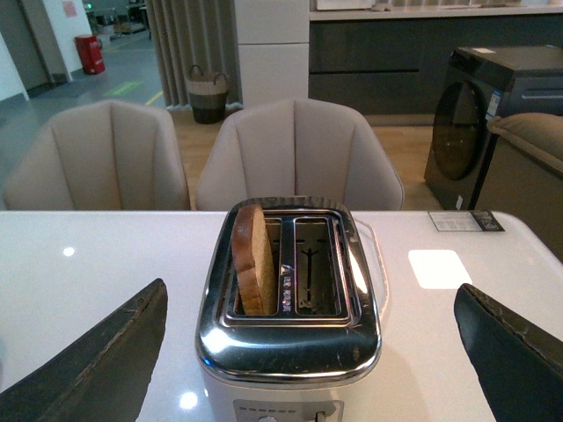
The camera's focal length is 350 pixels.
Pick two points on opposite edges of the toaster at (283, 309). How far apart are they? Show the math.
Real span ~ 14.9 cm
Opposite edges: (200, 309), (376, 309)
Span in pixels = 376 - 200 = 176 px
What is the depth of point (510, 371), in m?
0.079
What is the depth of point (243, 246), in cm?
30.8
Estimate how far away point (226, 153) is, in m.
0.858
